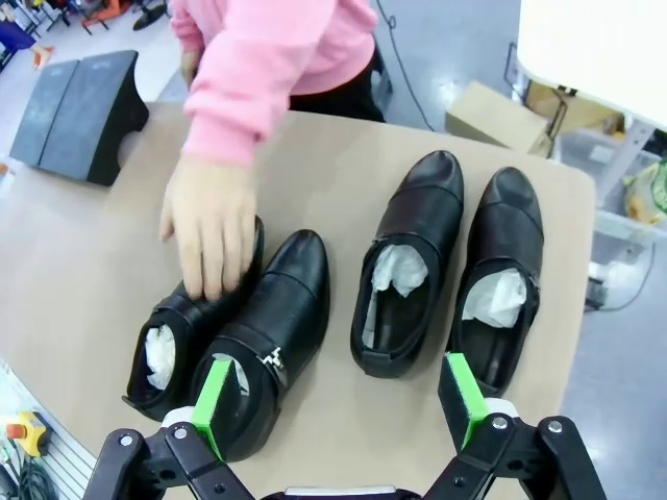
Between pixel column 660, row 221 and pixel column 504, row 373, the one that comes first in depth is pixel column 504, row 373.
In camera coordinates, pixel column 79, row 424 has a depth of 44.4 cm.
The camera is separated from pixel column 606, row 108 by 110.3 cm.
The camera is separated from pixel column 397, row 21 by 186.0 cm.
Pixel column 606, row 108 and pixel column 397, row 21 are 128.8 cm apart.
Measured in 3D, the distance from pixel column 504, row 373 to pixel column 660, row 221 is 128.6 cm.
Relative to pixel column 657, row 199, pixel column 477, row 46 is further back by 73.8 cm.
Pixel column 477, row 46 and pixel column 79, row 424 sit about 218.2 cm from each other.
